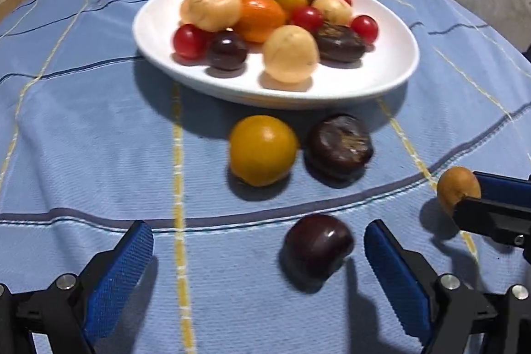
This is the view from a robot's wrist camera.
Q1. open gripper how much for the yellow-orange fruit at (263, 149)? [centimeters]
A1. 3.6 centimeters

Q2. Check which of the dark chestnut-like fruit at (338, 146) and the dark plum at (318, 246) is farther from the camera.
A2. the dark chestnut-like fruit

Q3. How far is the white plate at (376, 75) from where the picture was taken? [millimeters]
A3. 213 millimeters

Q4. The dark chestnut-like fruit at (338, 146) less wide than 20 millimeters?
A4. no

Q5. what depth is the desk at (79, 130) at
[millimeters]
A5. 177 millimeters

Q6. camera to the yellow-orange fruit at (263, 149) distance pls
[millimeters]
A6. 138 millimeters

